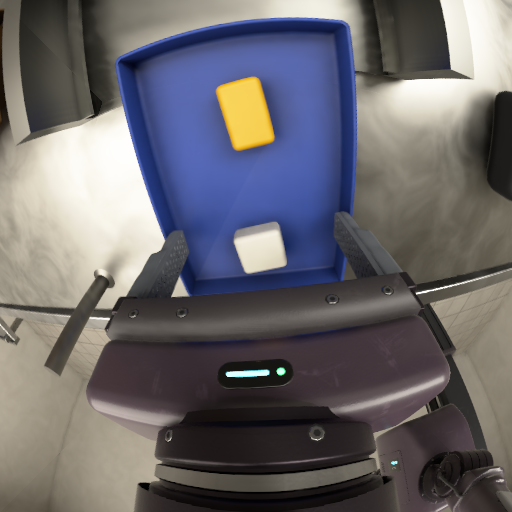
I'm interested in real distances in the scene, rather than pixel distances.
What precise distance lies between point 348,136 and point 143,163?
0.440 ft

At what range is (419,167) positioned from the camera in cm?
14.9

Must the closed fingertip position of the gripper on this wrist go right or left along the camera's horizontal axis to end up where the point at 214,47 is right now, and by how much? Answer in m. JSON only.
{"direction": "left", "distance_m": 0.028}

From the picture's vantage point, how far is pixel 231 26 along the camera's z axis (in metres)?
0.078

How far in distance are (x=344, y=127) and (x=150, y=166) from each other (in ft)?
0.441

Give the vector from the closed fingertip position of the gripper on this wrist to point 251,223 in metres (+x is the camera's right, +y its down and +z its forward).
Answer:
(-0.006, -0.008, 0.016)

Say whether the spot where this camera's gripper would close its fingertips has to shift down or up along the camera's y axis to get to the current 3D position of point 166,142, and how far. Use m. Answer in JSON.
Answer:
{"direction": "up", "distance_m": 0.062}

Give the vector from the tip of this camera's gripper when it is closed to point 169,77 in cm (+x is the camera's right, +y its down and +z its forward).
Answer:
(-5.9, -9.9, -5.4)

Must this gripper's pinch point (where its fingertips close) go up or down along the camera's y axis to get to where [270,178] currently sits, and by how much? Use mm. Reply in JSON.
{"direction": "up", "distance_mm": 38}

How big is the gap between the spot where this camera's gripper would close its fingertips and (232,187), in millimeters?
38

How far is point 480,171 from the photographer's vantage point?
14.0cm

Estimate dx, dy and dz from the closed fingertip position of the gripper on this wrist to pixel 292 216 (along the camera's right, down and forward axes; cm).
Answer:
(2.6, -1.4, 1.2)

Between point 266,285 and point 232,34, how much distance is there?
0.194m

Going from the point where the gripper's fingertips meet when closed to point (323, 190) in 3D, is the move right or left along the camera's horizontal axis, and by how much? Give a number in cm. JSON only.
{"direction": "right", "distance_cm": 4.8}

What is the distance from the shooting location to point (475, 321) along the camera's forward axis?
207.3cm

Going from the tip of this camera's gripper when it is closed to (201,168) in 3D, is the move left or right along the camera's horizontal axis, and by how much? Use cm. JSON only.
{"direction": "left", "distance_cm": 4.1}

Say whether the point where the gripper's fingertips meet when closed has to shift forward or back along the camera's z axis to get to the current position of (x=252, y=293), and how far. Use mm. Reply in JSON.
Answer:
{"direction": "back", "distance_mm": 85}

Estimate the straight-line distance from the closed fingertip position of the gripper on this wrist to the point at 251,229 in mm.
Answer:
11

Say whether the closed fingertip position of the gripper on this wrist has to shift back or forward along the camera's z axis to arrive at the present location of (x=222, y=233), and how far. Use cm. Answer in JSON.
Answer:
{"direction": "forward", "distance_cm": 2.1}

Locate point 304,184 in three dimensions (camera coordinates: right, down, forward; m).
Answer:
(0.035, -0.052, 0.158)
